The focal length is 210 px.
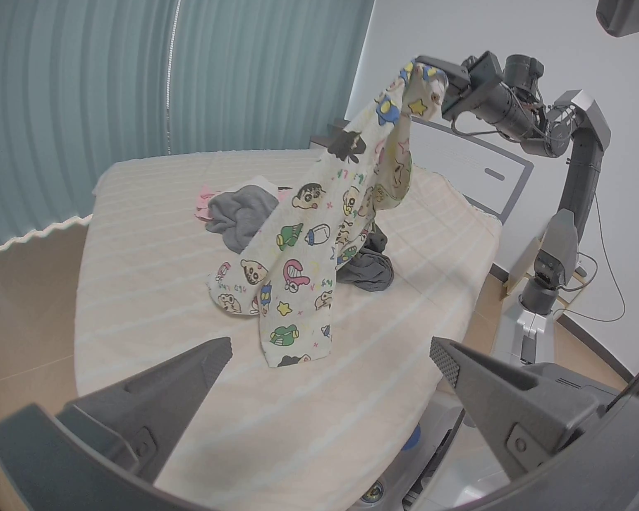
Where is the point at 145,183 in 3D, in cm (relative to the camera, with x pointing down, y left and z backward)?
(-26.9, 70.2, -68.9)

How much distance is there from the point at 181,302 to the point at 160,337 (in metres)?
0.08

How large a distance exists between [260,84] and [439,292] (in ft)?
5.69

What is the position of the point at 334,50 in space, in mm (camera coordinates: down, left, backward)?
(-1801, -111, -1388)

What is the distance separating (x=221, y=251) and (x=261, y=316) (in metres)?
0.24

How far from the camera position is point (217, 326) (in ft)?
1.16

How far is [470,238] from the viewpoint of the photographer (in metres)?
0.83

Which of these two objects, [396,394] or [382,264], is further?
[382,264]

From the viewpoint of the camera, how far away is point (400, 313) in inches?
17.80

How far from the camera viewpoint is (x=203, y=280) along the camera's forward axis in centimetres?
42.3

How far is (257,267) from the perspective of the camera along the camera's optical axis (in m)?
0.32

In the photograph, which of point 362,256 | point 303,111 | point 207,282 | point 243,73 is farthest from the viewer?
point 303,111

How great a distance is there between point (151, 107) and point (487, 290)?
2453mm

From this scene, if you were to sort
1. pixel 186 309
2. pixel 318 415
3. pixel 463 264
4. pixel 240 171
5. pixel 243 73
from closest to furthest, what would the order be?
pixel 318 415 → pixel 186 309 → pixel 463 264 → pixel 240 171 → pixel 243 73

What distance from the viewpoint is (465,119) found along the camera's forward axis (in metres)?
1.16

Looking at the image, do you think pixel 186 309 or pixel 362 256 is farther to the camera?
pixel 362 256

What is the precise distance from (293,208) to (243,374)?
259mm

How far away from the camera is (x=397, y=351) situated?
0.38m

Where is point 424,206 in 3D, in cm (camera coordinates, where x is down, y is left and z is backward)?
(-24.3, -54.1, -100.5)

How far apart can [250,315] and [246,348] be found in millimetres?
68

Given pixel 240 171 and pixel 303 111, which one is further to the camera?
pixel 303 111

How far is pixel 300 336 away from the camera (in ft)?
1.11

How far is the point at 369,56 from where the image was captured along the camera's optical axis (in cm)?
148.0
